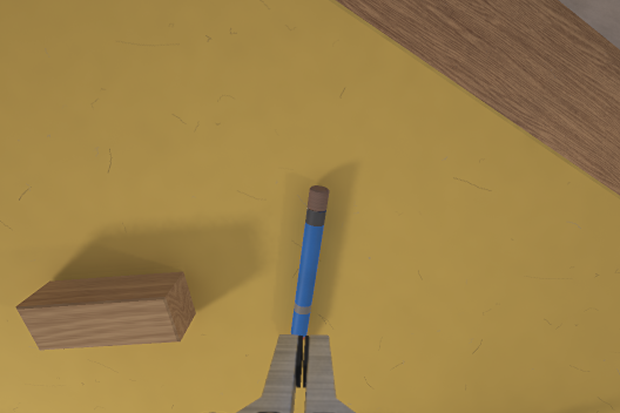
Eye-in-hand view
Query: With depth held fixed, what translation aligns the gripper with point (550, 350)? Measure in m.
Result: right 0.185 m, then down 0.105 m
Query: how far is the hand from the marker at the finger tips
Measure in m.
Result: 0.112 m
Query: Which way is point (116, 11) from the gripper, left or right?
Result: left
Query: In this image, how far are the gripper's fingertips from the block? Measure in m.
Result: 0.165 m
Query: Where does point (288, 232) sit laterally compared with the fingertips? Measure in m.
Result: left 0.017 m
Query: Compute the distance along the gripper's forward axis from the finger tips to point (288, 232). Measure in m.
Result: 0.122 m
Query: How far is point (116, 11) from the tool's pointing line, up or down, in the wrist camera image? Measure in m.
Result: up 0.119 m
